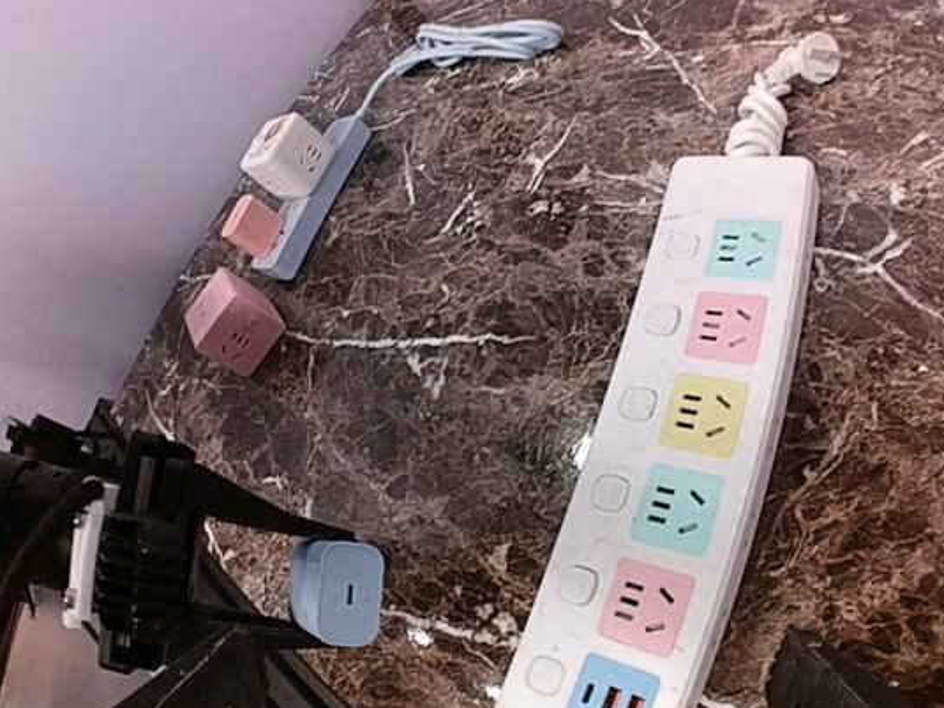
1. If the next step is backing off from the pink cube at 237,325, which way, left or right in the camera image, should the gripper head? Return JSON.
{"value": "right"}
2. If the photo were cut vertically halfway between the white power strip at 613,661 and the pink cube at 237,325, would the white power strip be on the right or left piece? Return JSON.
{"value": "right"}
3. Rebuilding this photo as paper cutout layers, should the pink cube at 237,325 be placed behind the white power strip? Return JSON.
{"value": "yes"}
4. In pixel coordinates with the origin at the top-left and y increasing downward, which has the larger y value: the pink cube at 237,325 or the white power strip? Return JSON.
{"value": "the white power strip"}
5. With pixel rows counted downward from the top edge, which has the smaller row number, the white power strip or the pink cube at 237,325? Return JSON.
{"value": "the pink cube"}
